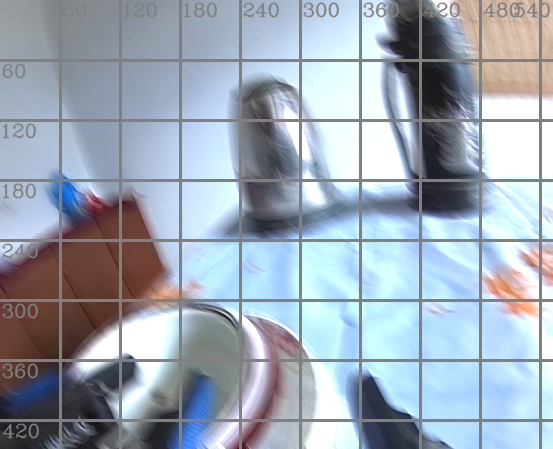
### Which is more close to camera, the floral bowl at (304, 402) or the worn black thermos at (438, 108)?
Should be the floral bowl.

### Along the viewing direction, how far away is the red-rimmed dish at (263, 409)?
12cm or so.

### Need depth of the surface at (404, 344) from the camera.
Roughly 24cm.

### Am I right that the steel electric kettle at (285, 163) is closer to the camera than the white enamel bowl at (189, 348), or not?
No

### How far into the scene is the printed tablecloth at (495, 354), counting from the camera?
20cm.

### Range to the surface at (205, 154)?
Maybe 205cm.

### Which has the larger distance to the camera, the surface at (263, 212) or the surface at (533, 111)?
The surface at (533, 111) sits farther back.

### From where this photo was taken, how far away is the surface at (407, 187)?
Looks like 63cm.

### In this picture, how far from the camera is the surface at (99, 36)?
Looks like 192cm.

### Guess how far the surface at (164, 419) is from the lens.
The surface at (164, 419) sits about 8cm away.

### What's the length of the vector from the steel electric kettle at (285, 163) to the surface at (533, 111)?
Around 163cm, point to point.

